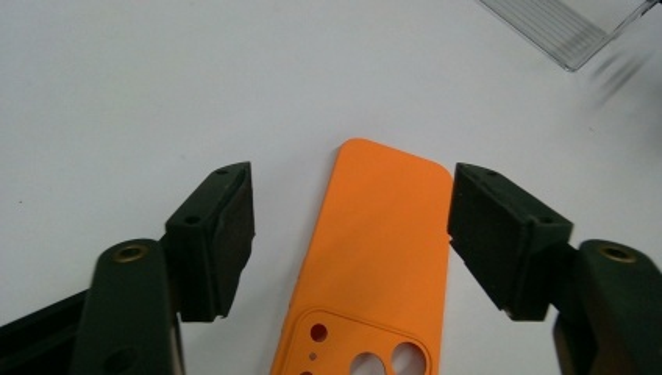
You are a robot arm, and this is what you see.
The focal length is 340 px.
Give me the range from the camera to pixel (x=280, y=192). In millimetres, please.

199 millimetres

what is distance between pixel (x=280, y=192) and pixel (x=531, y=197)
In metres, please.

0.140 metres

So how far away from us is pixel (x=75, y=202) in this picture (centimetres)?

17.4 centimetres

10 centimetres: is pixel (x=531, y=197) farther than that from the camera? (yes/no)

No

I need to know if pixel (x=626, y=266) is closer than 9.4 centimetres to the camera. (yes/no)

Yes

